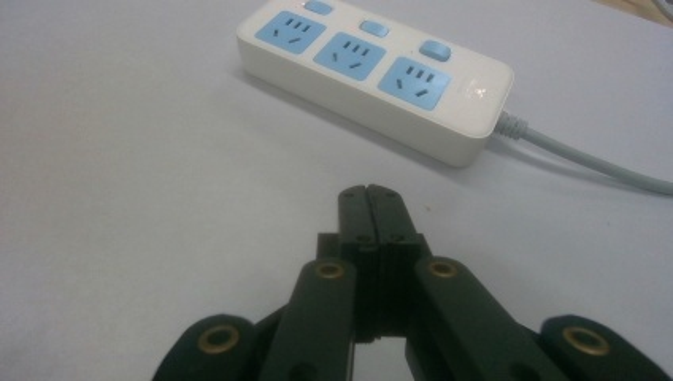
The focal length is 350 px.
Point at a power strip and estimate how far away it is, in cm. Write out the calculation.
Pixel: (394, 76)
Edge pixels: (245, 21), (496, 121)
Span in the image = sqrt((496 - 245)^2 + (121 - 21)^2) = 270 px
Physical span: about 16.4 cm
Depth = focal length * physical span / span in the image = 350 * 16.4 / 270 = 21.3 cm
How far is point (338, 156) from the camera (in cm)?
20.5
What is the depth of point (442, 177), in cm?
20.2
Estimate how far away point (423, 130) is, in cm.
19.2
